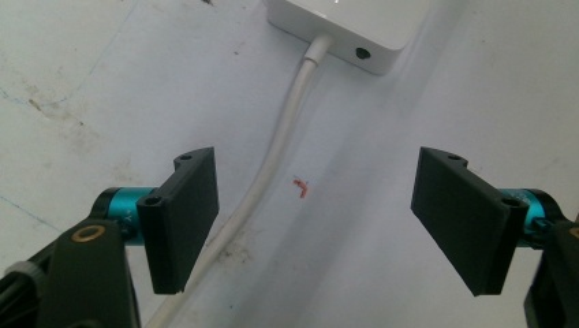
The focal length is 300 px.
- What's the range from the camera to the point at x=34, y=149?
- 18.0 cm.
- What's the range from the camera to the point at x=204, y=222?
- 10.0 cm.
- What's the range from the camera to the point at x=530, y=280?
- 16.4 cm.
